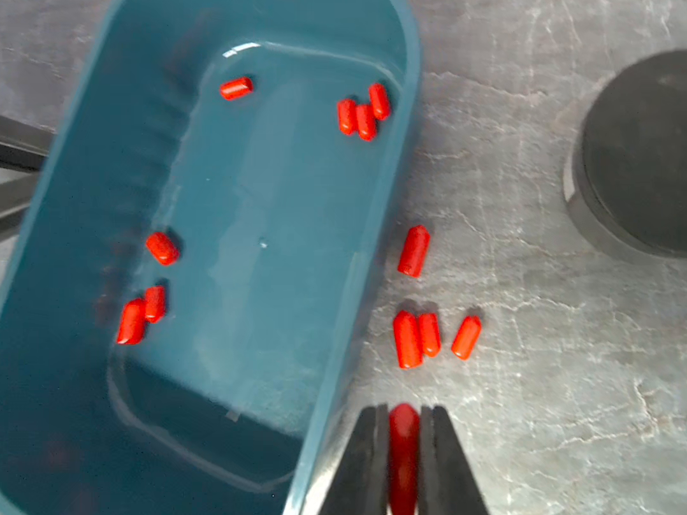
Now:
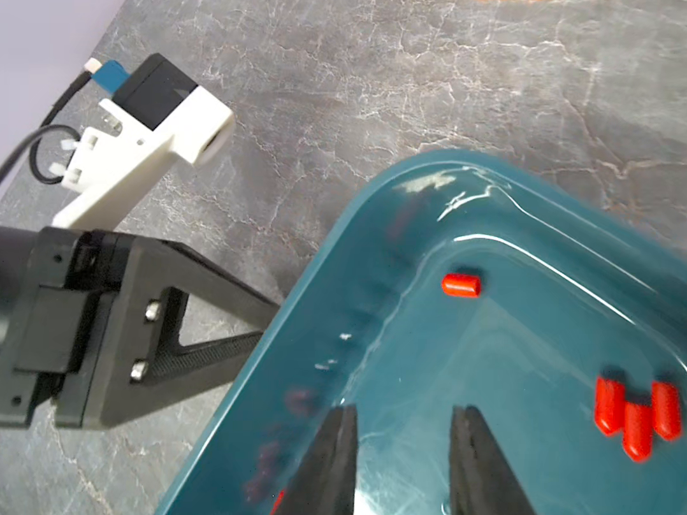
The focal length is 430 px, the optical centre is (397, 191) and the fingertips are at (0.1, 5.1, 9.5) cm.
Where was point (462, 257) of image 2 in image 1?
[232, 69]
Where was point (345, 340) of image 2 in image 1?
[150, 162]
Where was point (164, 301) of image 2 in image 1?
out of view
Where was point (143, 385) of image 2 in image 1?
out of view
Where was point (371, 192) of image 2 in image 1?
[120, 4]
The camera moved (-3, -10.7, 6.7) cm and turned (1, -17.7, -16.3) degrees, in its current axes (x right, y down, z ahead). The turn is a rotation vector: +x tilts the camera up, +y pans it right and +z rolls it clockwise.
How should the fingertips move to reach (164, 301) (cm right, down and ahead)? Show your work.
In image 1: out of view, so can't triangulate
Estimated depth ≈ 17.4 cm
Right of the camera ≈ -9.5 cm
Down from the camera ≈ 4.1 cm
From the fingertips = (right, down, depth) - fingertips = (-9.5, 4.1, 17.4) - (0.1, 5.1, 9.5) = (-9.6, -1.0, 7.9) cm
Between the fingers? no
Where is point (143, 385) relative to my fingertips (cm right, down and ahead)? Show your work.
In image 1: out of view, so can't triangulate
Estimated depth ≈ 16.3 cm
Right of the camera ≈ -9.7 cm
Down from the camera ≈ 6.9 cm
From the fingertips = (right, down, depth) - fingertips = (-9.7, 6.9, 16.3) - (0.1, 5.1, 9.5) = (-9.8, 1.8, 6.8) cm
Between the fingers? no
